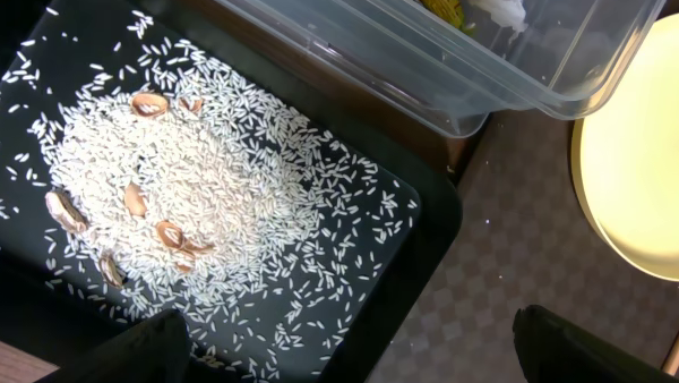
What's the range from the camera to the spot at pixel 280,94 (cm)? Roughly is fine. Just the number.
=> 23
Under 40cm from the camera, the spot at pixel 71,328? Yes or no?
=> Yes.
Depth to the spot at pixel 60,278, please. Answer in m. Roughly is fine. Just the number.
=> 0.22
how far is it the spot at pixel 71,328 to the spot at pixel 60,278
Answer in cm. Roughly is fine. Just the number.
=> 3
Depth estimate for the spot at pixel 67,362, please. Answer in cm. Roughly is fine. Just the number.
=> 19
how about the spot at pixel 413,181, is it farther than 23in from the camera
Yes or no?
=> No.
